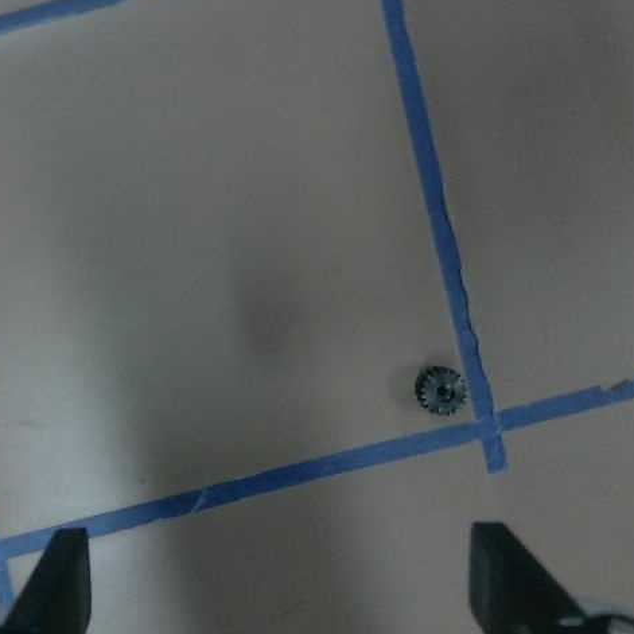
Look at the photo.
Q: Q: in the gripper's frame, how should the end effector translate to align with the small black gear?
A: Right 85 millimeters; up 9 millimeters
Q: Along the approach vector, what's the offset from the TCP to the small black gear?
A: 131 millimeters
